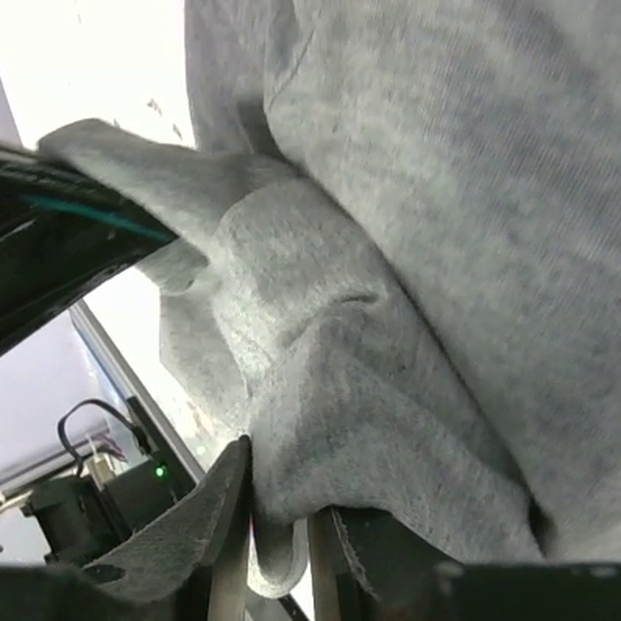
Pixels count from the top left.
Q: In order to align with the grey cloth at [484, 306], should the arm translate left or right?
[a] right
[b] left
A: a
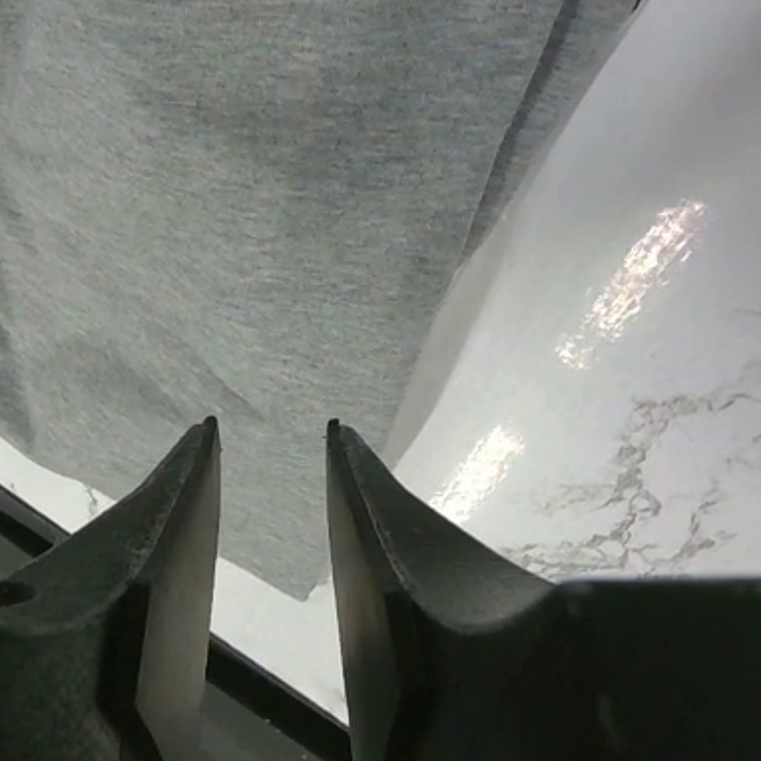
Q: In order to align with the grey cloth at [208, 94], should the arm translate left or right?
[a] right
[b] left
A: b
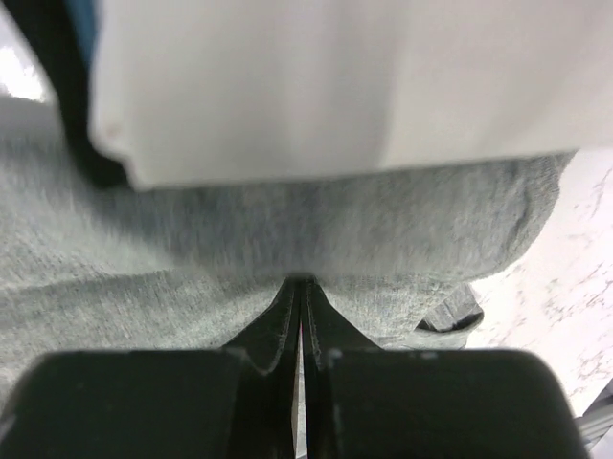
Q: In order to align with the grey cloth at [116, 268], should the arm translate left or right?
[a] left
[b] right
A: a
